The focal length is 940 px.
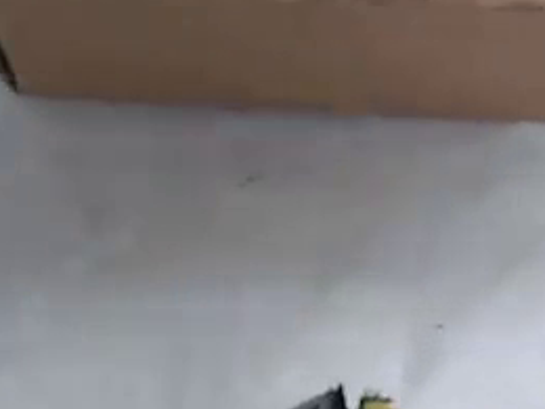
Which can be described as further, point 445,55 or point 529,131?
point 529,131

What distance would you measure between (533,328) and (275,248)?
0.148 feet

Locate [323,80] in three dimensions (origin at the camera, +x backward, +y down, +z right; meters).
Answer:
(-0.143, -0.018, 0.008)

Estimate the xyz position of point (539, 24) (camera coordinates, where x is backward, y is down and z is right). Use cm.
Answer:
(-12.1, -2.3, 3.4)

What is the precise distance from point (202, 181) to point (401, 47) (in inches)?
1.57

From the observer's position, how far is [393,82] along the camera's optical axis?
14.4 centimetres

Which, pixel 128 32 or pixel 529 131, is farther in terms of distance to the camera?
pixel 529 131

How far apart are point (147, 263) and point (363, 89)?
4.2cm

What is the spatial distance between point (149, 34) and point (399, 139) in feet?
0.164

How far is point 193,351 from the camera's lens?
144mm

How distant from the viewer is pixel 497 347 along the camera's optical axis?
0.151 m

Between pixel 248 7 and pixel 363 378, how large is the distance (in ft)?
0.200

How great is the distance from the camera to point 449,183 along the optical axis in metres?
0.157

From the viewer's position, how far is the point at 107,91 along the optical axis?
0.148 metres

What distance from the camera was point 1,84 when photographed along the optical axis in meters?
0.150

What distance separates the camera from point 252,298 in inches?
5.80

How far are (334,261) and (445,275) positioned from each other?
0.019m

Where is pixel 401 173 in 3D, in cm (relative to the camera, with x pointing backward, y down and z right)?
(-15.7, -0.5, 2.1)

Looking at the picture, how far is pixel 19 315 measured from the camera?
142 mm

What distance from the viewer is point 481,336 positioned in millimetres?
151
